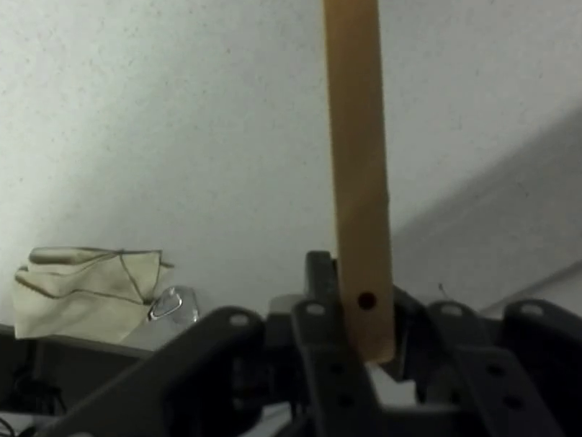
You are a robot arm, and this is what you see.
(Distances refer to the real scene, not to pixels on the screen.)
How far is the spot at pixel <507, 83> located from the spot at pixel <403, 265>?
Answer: 23.0 cm.
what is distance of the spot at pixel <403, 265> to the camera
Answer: 59.8 cm.
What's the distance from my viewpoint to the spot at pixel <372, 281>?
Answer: 13.0 cm.
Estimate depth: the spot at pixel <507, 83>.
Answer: 43.8 cm.
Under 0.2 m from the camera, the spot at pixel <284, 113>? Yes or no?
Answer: No.
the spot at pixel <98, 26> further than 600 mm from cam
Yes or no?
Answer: No.
